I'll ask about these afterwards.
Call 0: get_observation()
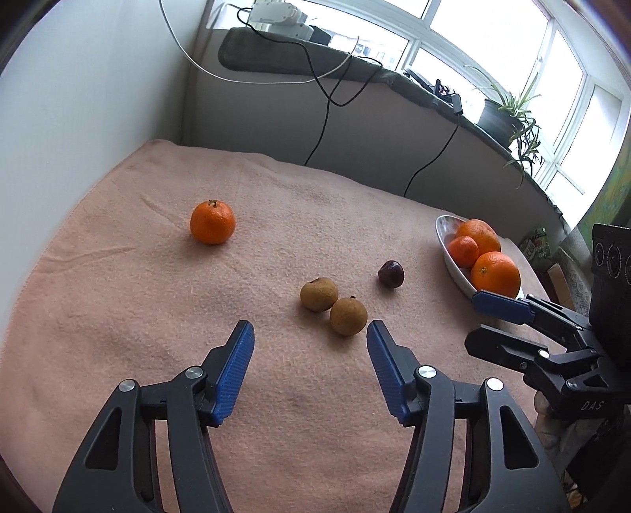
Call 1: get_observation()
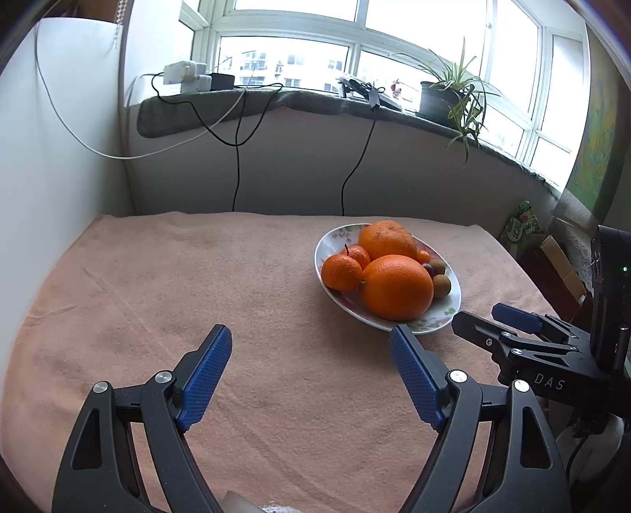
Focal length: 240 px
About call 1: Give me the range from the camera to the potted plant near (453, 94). It's roughly 38.9 centimeters from the lens.
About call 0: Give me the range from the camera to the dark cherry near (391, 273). It's 20.5 centimeters away.
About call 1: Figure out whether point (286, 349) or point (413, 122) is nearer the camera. Point (286, 349) is the nearer one.
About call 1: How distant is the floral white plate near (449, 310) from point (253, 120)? Roughly 43.8 centimeters.
